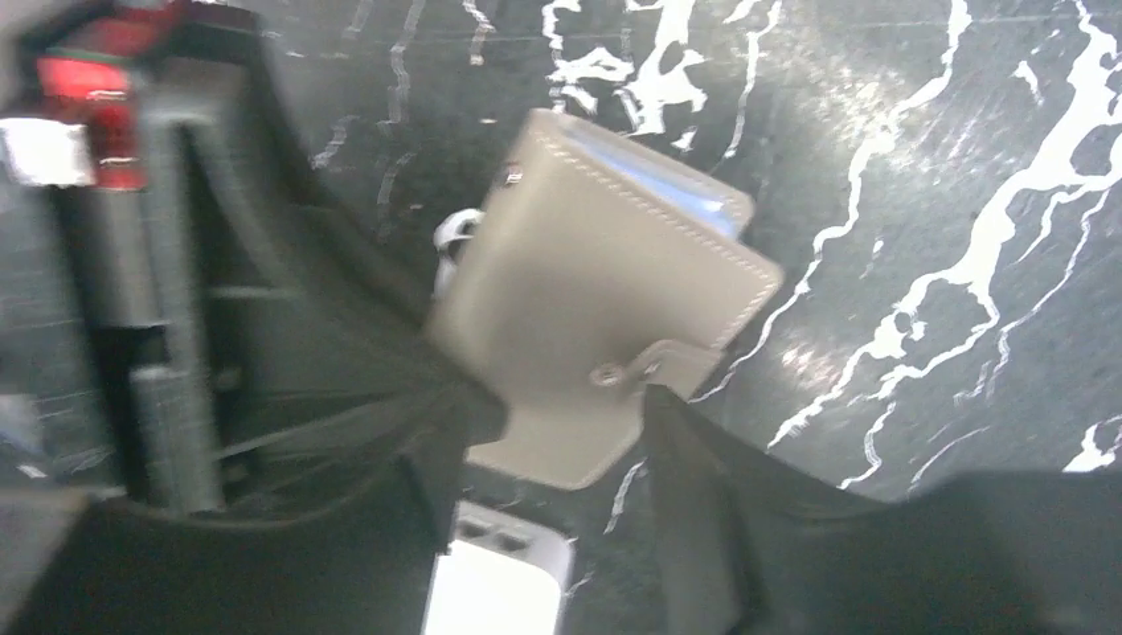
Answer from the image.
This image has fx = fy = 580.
Before the grasp: does the card holder fit within a 10 centimeters grip aperture? Return a boolean.
Answer:
true
